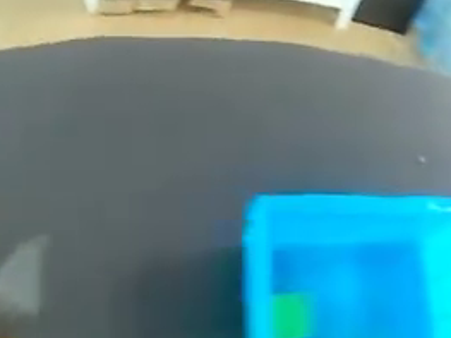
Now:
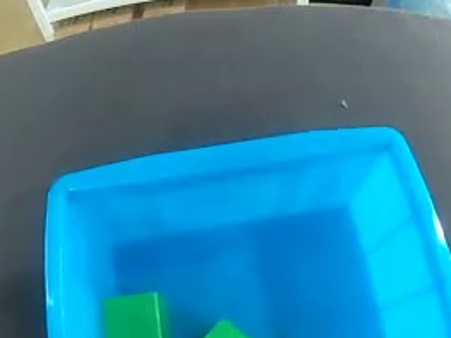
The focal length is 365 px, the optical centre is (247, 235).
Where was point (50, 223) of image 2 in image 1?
[253, 232]
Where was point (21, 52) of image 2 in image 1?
[138, 39]
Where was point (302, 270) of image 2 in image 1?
[390, 286]
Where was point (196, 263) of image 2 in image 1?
[318, 271]
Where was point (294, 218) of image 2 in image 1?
[387, 247]
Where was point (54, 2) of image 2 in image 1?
out of view
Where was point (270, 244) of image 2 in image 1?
[370, 264]
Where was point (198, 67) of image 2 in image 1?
[315, 104]
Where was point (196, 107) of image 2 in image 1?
[316, 140]
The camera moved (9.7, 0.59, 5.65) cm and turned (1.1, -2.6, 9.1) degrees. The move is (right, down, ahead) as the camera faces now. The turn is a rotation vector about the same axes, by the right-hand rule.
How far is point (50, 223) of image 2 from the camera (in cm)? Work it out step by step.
In image 1: (253, 232)
Lens distortion: too large to triangulate
Estimated depth ≈ 14.0 cm
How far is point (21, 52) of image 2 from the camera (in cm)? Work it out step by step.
In image 1: (138, 39)
Lens distortion: too large to triangulate
Estimated depth ≈ 27.4 cm
